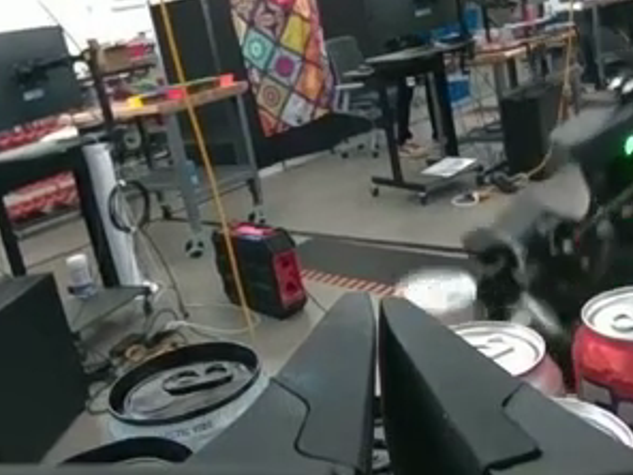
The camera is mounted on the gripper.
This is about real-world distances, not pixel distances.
So how far is the spot at pixel <199, 375> from the spot at pixel <193, 309>? Round it. -> 3.2 m.
From the camera, how far is the spot at pixel <193, 309>? Round it. -> 3.4 m.
Please tell me the depth of the spot at pixel <330, 296> as seen from the camera. Round it. -> 3.2 m.
So is the spot at pixel <199, 375> further from the camera than 0.46 m, would you say? Reply YES or NO. -> NO.
In terms of distance from the camera, by what margin does the spot at pixel <283, 165> exceed the spot at pixel <127, 433>? Round it. -> 5.4 m.
Which is nearer to us in this shot, the spot at pixel <75, 165> or the spot at pixel <341, 112>? -> The spot at pixel <75, 165>.
